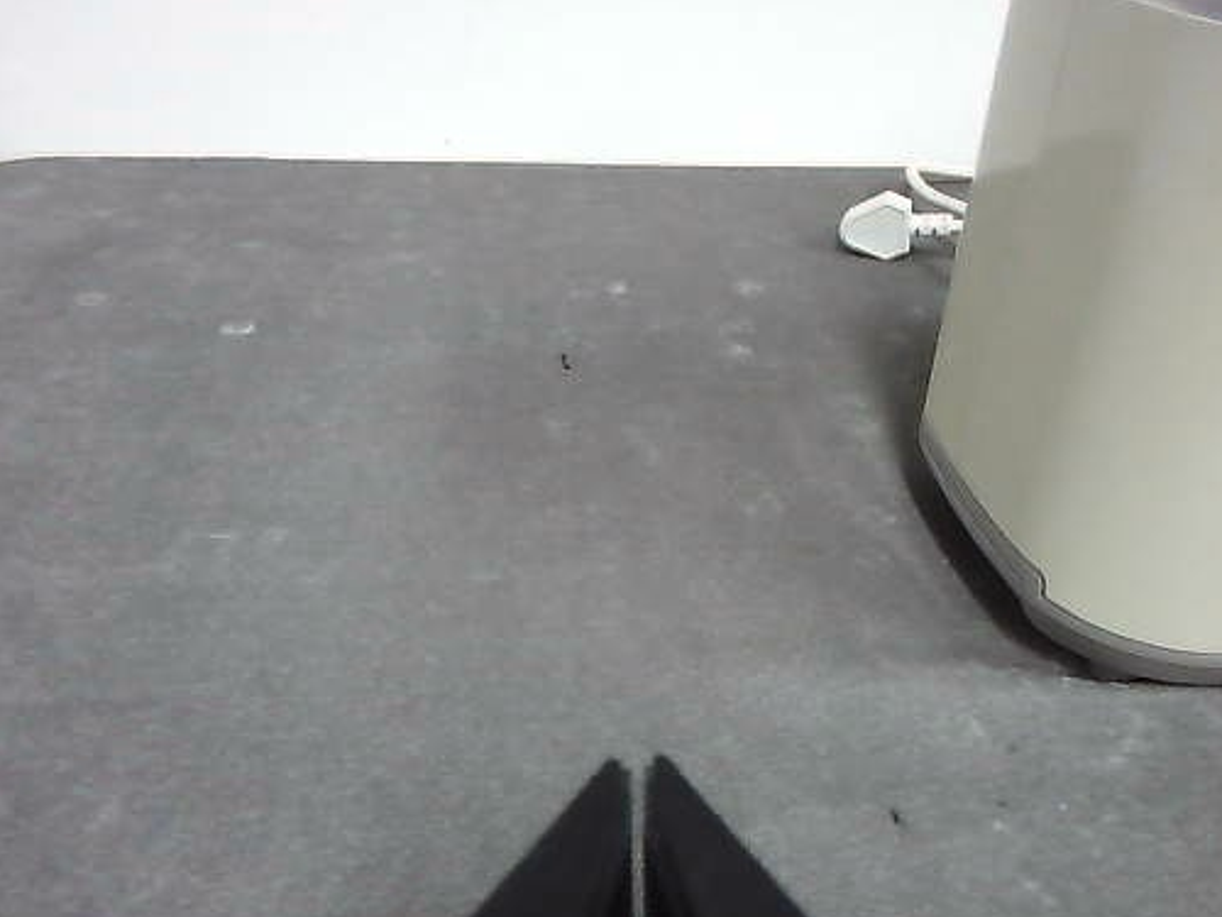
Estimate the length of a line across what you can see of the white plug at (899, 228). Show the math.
True span ≈ 3.2 cm
Endpoints: (886, 194), (909, 251)
Span in pixels = √((909 − 886)² + (251 − 194)²) = 61 px
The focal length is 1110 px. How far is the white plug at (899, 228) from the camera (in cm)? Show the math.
Depth = focal length × true span / span in pixels = 1110 × 3.2 / 61 = 58.2 cm
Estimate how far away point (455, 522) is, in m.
0.376
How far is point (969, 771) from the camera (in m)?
0.289
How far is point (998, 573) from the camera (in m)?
0.362
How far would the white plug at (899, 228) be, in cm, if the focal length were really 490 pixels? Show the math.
Depth = focal length × true span / span in pixels = 490 × 3.2 / 61 = 25.7 cm
